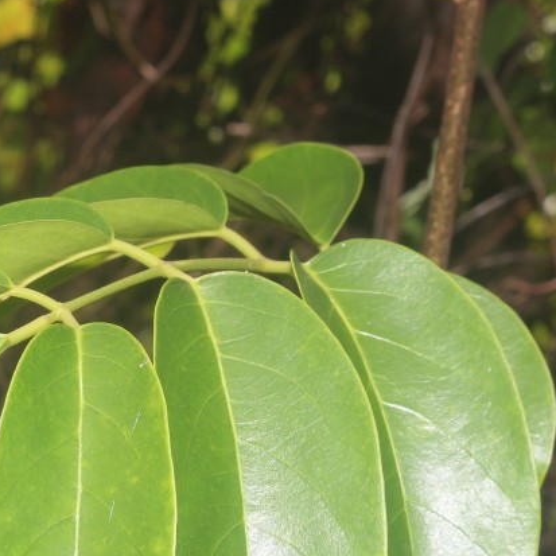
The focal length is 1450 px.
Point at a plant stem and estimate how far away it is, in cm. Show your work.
Position in the image: (133, 282)
Opposite edges: (4, 337), (290, 263)
Size in the image = √((290 - 4)² + (337 - 263)²) = 295 px
Actual size ≈ 5.0 cm
Distance = focal length · actual size / size in the image = 1450 · 5.0 / 295 = 24.6 cm
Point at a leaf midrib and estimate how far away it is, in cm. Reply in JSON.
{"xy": [238, 492], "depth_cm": 22.2}
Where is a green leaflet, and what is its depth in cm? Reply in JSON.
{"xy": [268, 531], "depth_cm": 21.9}
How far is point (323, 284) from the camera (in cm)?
25.2
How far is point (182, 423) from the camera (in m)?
0.23
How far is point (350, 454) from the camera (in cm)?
21.7
